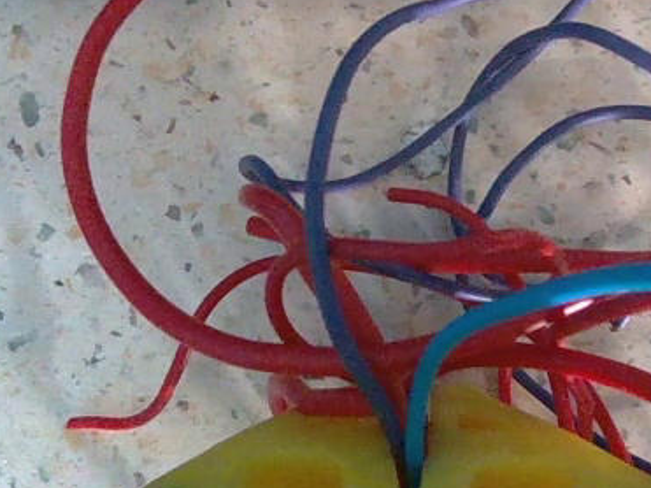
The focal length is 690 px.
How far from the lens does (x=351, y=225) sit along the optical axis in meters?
0.10

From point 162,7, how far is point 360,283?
0.05 meters

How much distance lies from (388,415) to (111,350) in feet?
0.18

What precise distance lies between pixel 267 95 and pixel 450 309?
4.3 cm

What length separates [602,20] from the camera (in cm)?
9.4

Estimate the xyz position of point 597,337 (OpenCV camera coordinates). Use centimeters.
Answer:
(4.0, 1.4, 9.8)

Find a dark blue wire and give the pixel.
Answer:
(336,334)

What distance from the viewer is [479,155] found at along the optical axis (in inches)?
3.91

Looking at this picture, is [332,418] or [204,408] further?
[204,408]

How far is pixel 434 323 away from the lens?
0.10 m

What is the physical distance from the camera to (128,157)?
0.364 feet

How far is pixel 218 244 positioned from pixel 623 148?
6.3 centimetres

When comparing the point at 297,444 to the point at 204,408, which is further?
the point at 204,408

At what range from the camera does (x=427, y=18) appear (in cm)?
9.9

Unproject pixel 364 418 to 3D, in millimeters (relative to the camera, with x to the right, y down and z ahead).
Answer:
(5, 20, 81)

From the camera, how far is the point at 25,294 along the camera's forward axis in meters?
0.12

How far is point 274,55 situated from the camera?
0.10 meters
